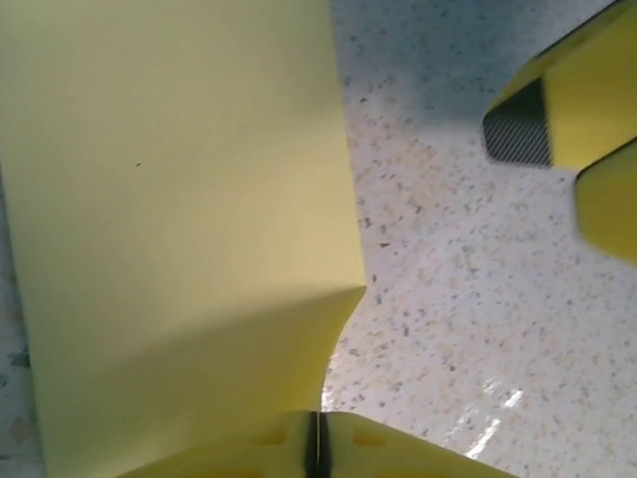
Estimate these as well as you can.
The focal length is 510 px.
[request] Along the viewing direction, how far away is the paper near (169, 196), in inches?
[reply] 5.1
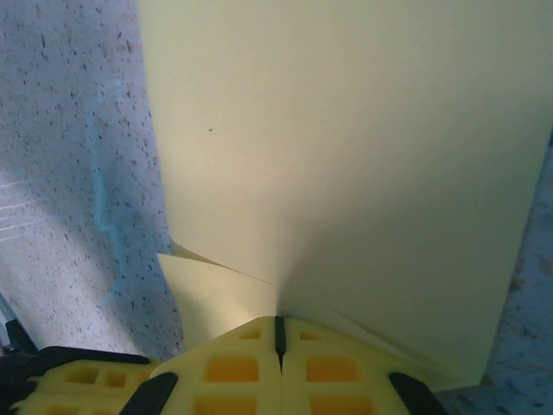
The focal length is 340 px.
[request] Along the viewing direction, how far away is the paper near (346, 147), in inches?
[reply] 2.7
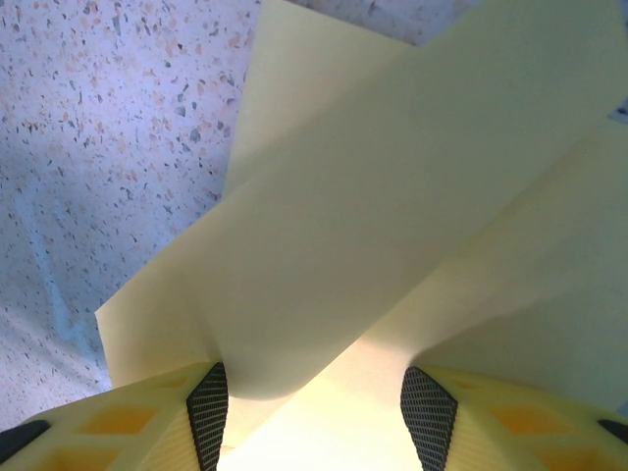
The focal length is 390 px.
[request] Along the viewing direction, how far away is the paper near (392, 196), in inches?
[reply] 3.0
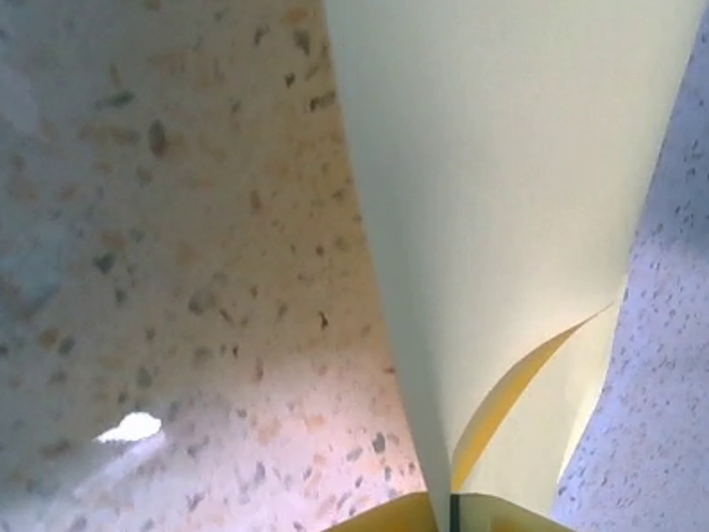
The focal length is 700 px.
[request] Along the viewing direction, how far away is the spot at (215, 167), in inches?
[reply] 3.4
